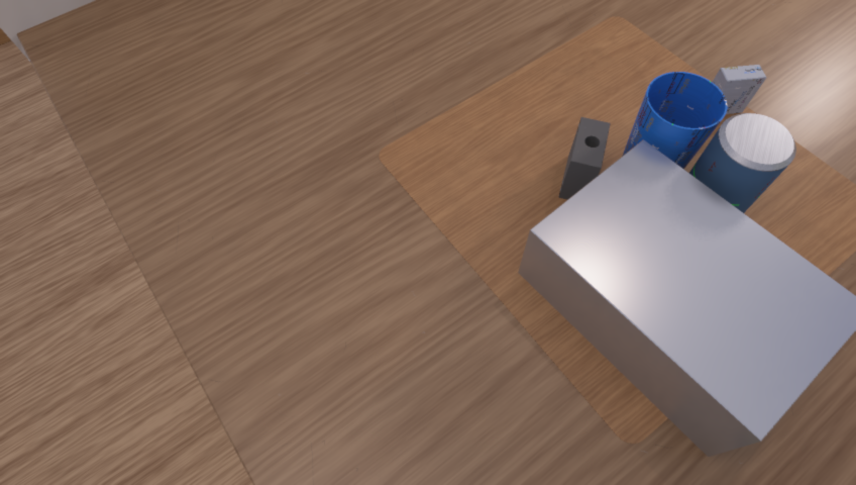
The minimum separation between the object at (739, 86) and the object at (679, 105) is 3.4 in.
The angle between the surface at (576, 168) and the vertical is 1°.
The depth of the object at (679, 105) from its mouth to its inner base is 4.5 in.
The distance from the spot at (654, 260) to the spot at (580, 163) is 5.1 in.
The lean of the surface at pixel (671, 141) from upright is 3°.
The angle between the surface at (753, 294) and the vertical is 90°.
